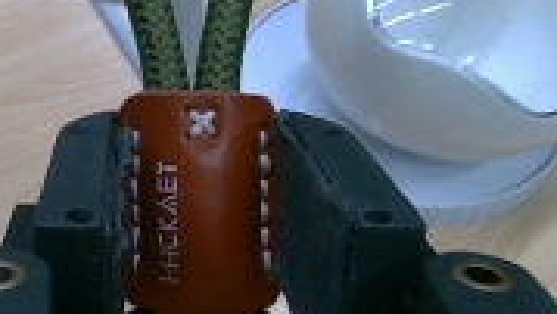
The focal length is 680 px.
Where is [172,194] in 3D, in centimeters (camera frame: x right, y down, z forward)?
(-1.5, 0.5, 9.5)

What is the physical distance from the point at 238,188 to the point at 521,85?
24.6 cm

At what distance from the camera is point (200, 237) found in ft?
0.316

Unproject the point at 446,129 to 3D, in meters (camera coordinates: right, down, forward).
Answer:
(0.065, -0.012, 0.289)

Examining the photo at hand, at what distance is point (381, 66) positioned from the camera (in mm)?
284

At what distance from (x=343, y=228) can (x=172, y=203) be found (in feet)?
0.090

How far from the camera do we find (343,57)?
11.71 inches

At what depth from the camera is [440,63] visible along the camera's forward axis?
27.1 cm

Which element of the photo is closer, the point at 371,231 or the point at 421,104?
the point at 371,231

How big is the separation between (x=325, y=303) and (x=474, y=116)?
211 mm

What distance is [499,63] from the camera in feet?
1.045

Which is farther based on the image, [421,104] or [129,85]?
[129,85]

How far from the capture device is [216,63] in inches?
4.05

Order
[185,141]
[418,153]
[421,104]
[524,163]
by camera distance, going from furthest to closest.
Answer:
[524,163] → [418,153] → [421,104] → [185,141]

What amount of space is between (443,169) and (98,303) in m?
0.282

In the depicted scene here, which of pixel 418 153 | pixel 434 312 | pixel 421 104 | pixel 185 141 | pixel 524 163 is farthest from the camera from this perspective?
pixel 524 163

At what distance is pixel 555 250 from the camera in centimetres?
33.5

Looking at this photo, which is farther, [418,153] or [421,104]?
[418,153]

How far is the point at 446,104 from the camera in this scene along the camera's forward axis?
0.280 meters

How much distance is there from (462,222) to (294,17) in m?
0.152

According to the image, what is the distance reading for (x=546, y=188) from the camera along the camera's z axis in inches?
14.16

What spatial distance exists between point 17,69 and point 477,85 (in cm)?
24.0

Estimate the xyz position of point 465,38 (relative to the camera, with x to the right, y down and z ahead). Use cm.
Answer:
(8.3, -5.4, 33.1)
